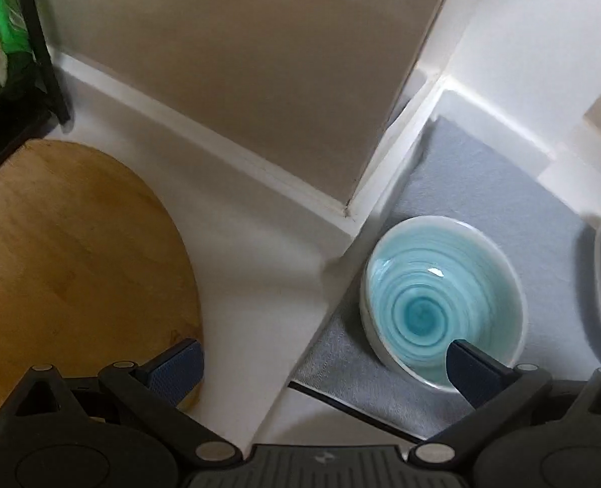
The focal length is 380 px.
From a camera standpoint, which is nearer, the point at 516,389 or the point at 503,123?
the point at 516,389

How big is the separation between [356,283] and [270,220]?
76 millimetres

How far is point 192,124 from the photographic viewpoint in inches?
9.60

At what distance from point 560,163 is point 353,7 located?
15.99 inches

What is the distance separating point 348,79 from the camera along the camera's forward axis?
151 millimetres

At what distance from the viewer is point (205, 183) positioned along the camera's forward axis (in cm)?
26.9

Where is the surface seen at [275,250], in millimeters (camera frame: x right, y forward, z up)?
(-18, 271, -4)

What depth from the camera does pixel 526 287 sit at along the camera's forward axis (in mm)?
284

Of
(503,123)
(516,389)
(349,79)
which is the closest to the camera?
(516,389)

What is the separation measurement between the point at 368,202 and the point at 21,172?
270 millimetres

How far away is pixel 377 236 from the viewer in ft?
0.93

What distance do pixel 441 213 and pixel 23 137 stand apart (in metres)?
0.37

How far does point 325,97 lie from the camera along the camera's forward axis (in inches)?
6.54

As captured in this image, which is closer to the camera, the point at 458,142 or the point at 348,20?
the point at 348,20

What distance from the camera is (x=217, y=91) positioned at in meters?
0.20

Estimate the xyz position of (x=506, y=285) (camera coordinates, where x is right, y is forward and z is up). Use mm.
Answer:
(145, 236, -29)

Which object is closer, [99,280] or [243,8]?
[243,8]

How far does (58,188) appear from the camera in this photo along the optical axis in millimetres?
238

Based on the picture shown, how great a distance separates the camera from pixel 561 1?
0.20 metres

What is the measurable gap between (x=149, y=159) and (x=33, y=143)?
0.367 feet

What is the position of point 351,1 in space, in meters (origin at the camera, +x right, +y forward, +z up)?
(0.017, 0.120, 0.092)

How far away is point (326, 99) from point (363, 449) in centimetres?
15.0

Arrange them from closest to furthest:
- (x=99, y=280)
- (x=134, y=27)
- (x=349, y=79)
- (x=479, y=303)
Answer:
(x=349, y=79) → (x=134, y=27) → (x=99, y=280) → (x=479, y=303)
